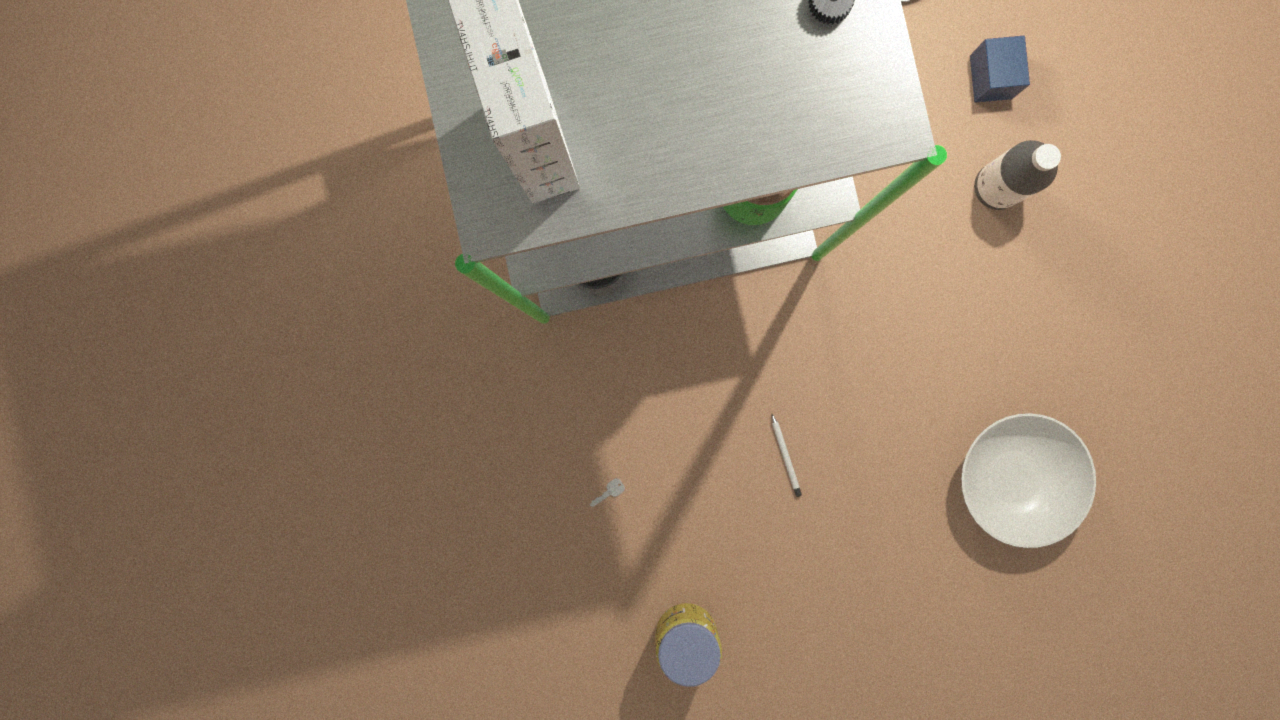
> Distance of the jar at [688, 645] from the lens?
Estimated at 1.31 m.
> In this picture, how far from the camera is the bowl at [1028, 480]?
I'd say 1.43 m.
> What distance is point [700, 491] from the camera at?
It's roughly 1.44 m from the lens.
